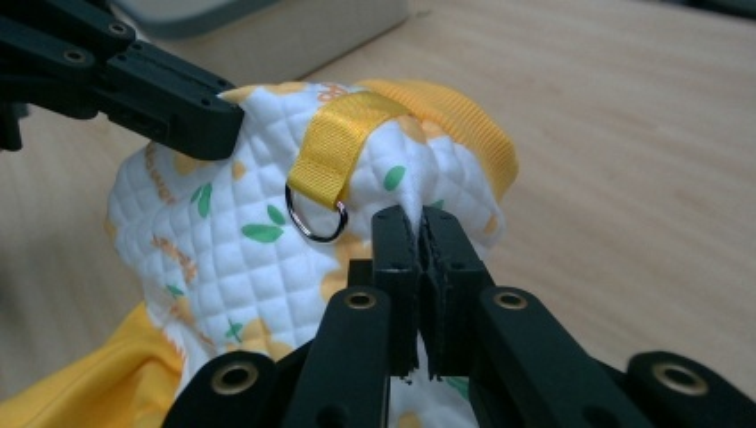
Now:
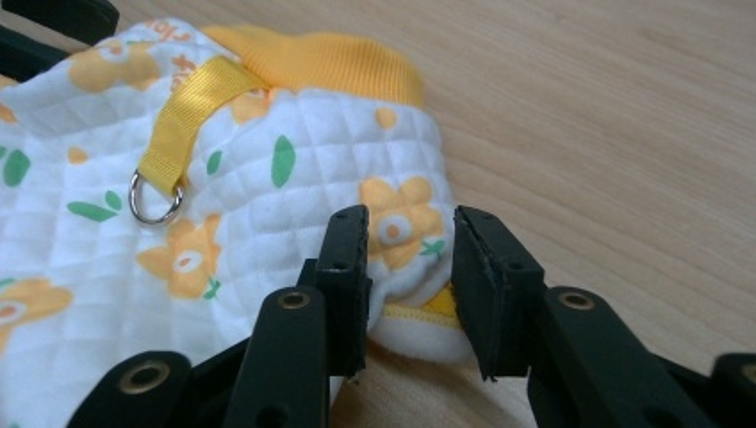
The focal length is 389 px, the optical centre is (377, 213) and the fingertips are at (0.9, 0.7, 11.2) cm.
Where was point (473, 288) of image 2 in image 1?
[583, 388]
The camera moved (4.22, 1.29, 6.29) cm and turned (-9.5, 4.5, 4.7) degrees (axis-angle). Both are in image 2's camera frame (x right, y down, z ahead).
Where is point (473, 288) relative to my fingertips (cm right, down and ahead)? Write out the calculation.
In image 1: (583, 388)
Lens distortion: small
With the camera's turn undone = (583, 388) rotated by (9.5, -4.5, -4.7) degrees = (546, 296)
Parallax in x = 546 - 473 = 73 px
Pixels from centre = 546 - 377 = 169 px
Depth = (focal length × move right - pixels from centre × move ahead) / parallax = (389 × 4.22 - 169 × 6.29) / 73 = (1641.58 - 1063.01) / 73 = 578.57 / 73 = 7.9 cm
Right of the camera = (x - centre x) × depth / focal length = (473 - 377) × 7.9 / 389 = 1.9 cm
Down from the camera = (y - centre y) × depth / focal length = (288 - 213) × 7.9 / 389 = 1.5 cm
From the fingertips = (right, down, depth) - fingertips = (1.9, 1.5, 7.9) - (0.9, 0.7, 11.2) = (1.0, 0.8, -3.3) cm
If I closed now, would that point be between the fingertips? maybe
